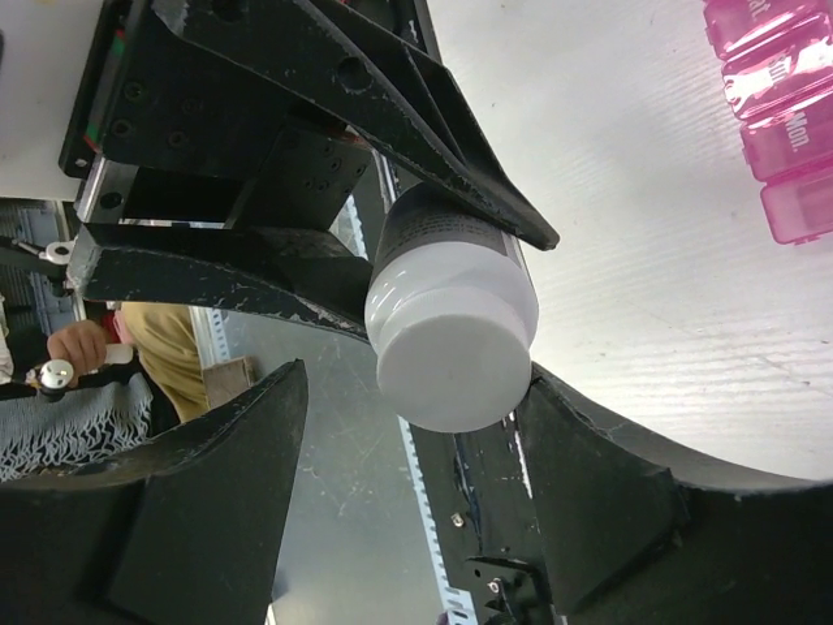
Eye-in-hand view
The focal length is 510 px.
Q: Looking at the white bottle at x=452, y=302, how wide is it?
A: around 4.6 cm
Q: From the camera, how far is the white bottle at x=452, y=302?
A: around 12.0 cm
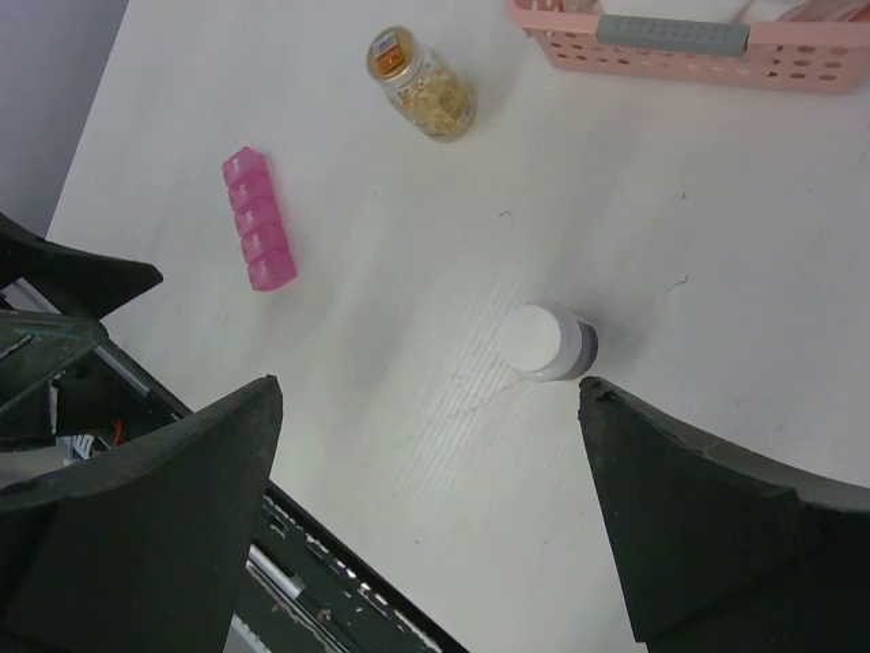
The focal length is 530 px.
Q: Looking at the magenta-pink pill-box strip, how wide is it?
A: around 4.4 cm
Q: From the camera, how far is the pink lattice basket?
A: around 28.2 cm
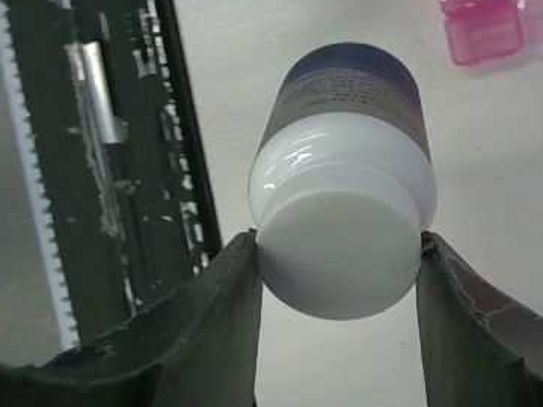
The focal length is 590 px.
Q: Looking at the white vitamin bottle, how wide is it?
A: around 4.7 cm
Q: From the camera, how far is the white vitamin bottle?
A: around 12.8 cm
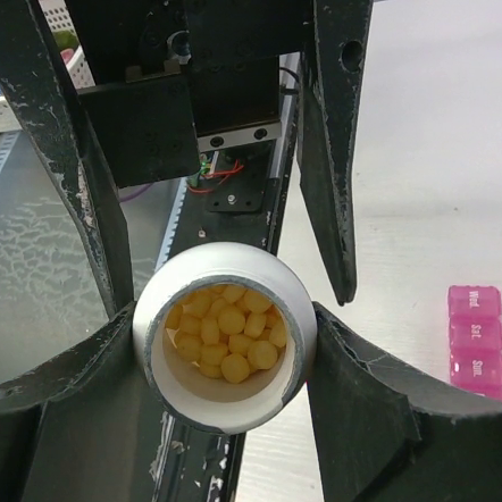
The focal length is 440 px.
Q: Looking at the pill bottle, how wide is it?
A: around 5.0 cm
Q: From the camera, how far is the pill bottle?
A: around 12.7 cm
